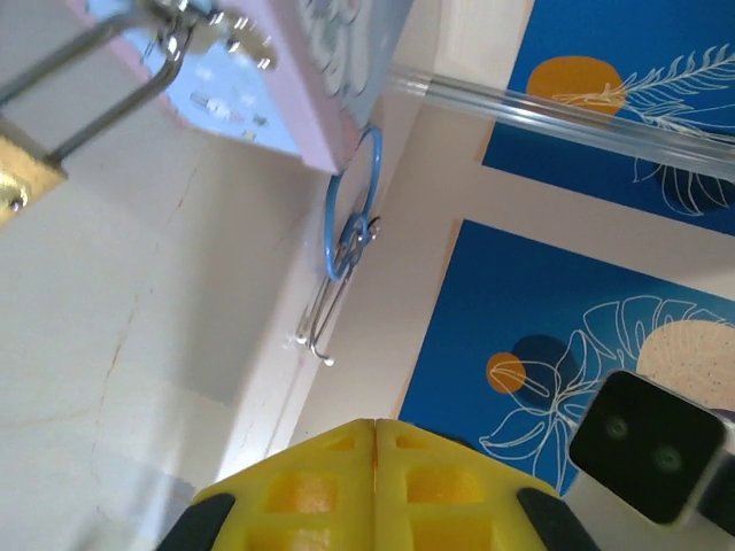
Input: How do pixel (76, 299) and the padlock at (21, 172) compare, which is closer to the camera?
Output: I'd say the padlock at (21, 172).
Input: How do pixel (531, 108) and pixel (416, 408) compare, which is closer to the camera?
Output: I'd say pixel (416, 408).
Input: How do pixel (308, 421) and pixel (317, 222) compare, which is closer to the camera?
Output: I'd say pixel (317, 222).
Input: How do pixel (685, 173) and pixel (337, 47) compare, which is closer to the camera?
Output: I'd say pixel (337, 47).
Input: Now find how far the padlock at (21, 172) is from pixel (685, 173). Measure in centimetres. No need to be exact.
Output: approx 94 cm
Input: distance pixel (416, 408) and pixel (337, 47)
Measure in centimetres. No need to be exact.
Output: Straight line: 61 cm.
